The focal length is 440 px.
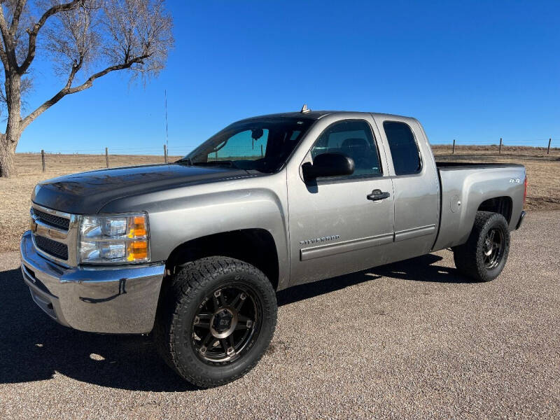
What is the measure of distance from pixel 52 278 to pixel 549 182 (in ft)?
54.9

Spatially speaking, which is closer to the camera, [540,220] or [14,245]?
[14,245]

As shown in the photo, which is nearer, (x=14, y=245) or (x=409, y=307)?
(x=409, y=307)

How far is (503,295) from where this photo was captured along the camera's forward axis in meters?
4.57

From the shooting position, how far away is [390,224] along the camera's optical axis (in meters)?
3.88

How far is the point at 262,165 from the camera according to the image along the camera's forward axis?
347cm

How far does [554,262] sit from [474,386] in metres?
3.82

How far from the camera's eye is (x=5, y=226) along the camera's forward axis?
306 inches

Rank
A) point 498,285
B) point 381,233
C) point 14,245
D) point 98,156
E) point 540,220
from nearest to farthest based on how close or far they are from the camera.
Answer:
point 381,233, point 498,285, point 14,245, point 540,220, point 98,156

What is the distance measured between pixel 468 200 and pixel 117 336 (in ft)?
12.2

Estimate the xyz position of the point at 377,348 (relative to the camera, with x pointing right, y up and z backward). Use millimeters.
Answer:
(755, -1069, -3371)

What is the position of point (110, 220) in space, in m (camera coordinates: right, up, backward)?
(-0.99, -0.06, -2.55)

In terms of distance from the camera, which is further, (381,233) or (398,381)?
(381,233)

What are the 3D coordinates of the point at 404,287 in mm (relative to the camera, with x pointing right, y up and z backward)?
(1378, -858, -4836)

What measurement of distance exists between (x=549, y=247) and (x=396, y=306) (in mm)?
3808

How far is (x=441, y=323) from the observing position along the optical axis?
3.85 m

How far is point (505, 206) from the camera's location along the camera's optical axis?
5438mm

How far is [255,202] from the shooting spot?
300 centimetres

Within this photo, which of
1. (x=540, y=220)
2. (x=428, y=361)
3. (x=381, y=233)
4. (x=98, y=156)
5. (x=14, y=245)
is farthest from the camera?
(x=98, y=156)

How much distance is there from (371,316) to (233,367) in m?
1.59

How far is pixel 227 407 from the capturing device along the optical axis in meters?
2.64

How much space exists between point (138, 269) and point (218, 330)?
28.4 inches

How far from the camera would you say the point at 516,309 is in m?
4.19
